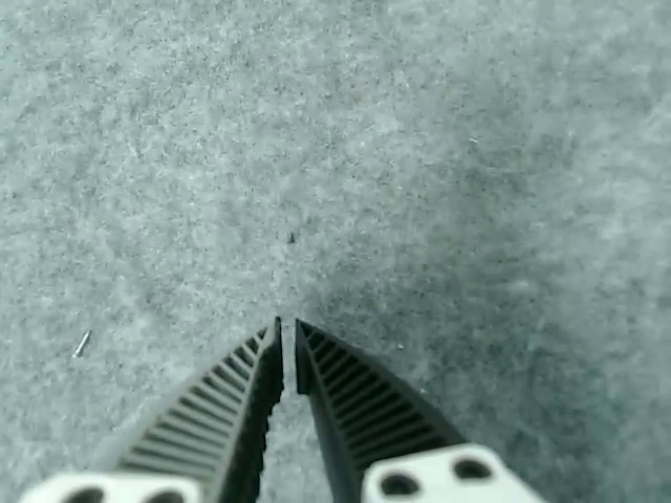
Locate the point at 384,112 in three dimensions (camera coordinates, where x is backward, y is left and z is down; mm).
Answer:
(-147, -18, -41)

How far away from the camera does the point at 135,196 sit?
0.151 m

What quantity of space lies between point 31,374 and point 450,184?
137mm

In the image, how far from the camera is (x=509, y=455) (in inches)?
4.67

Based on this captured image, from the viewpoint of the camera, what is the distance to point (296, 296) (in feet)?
0.447

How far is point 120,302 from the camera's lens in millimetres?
143

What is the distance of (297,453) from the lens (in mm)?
125

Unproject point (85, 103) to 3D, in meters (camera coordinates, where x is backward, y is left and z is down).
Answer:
(-0.164, 0.082, -0.049)

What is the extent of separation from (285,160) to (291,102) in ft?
0.065

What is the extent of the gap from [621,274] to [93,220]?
0.510ft

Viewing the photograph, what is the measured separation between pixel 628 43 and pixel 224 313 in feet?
0.469

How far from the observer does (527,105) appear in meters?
0.142

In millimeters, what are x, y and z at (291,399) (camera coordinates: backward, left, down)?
(-127, 9, 41)

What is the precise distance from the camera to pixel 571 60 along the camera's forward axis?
14.3cm

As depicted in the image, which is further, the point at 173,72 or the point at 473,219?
the point at 173,72

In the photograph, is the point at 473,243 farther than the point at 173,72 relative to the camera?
No

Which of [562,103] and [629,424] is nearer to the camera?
[629,424]

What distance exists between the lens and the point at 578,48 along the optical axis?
0.469ft

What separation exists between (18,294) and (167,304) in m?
0.051

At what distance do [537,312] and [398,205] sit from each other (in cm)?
4.8

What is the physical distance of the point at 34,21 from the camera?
0.580 feet
